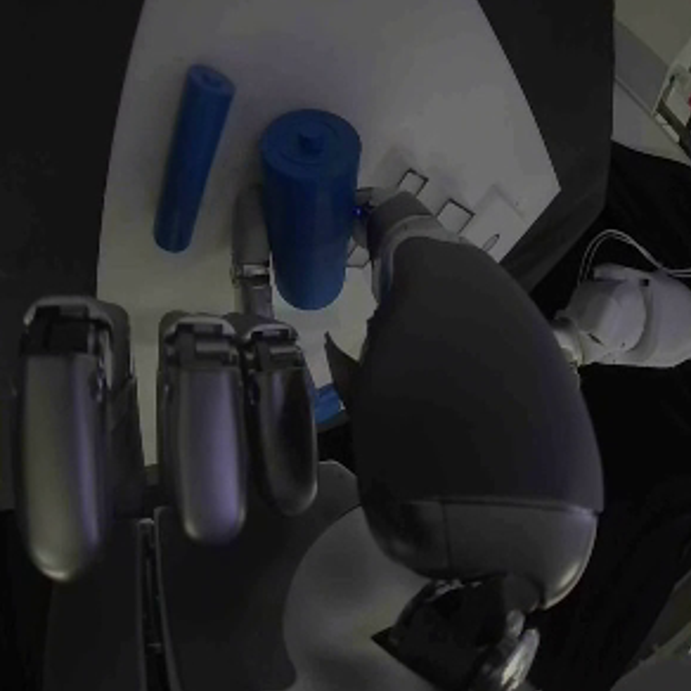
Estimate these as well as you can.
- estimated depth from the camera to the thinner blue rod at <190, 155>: 0.082 m
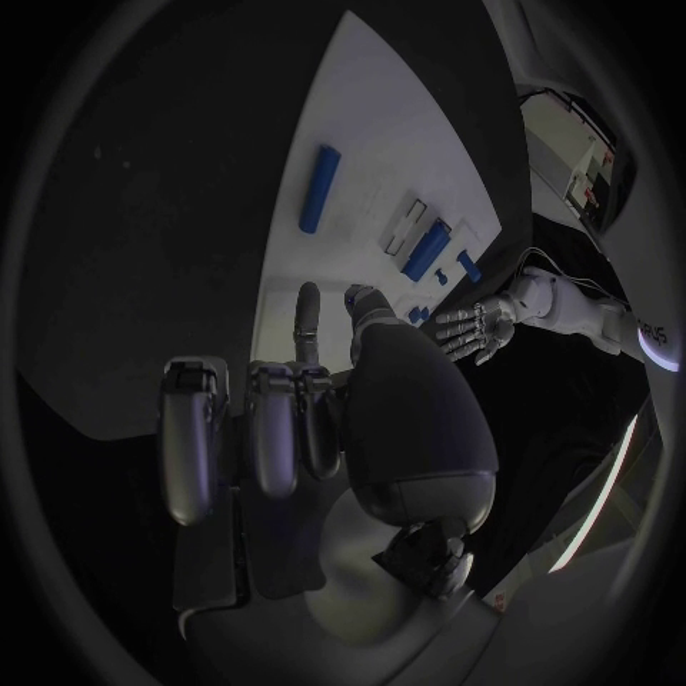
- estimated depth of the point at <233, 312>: 0.193 m
